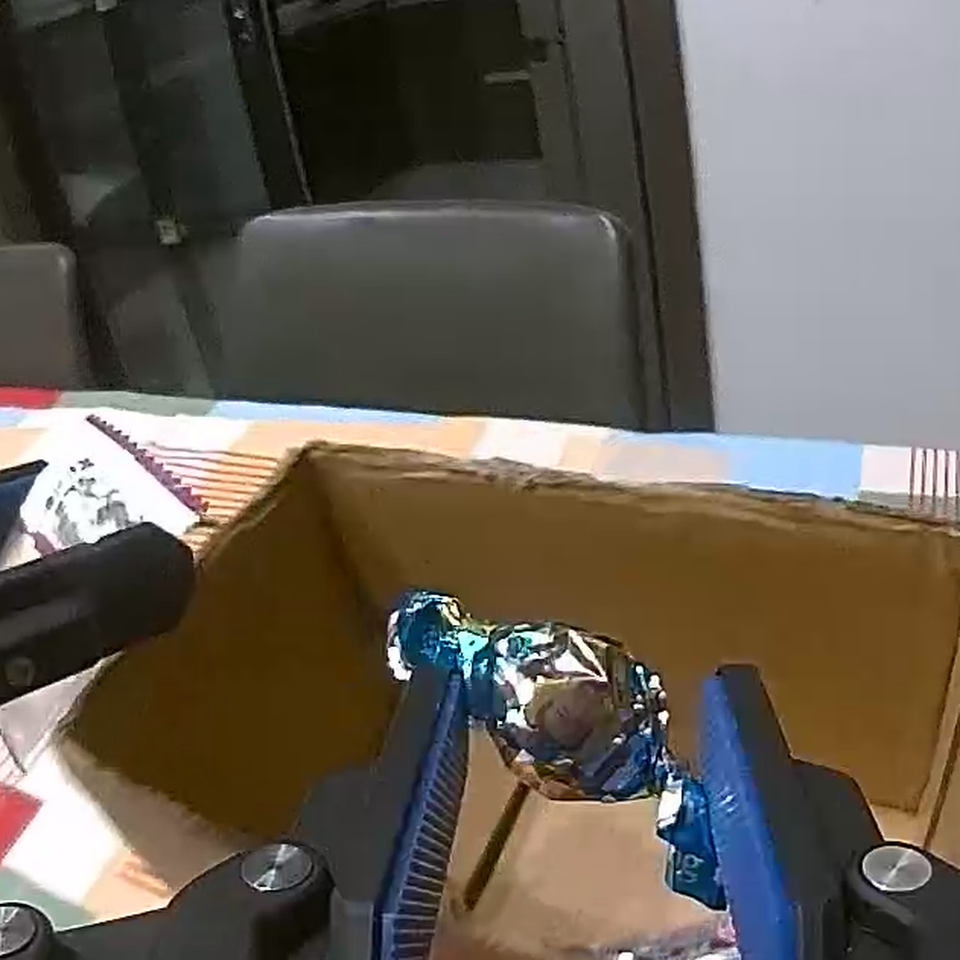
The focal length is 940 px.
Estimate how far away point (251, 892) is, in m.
0.073
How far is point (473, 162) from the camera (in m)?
3.523
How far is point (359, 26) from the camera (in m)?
3.246
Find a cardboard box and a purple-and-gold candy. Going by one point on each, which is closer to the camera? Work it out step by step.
Cardboard box: at (869, 615), depth ≈ 27.1 cm
Purple-and-gold candy: at (572, 711), depth ≈ 11.9 cm
Depths: 11.9 < 27.1
Closer to the camera: purple-and-gold candy
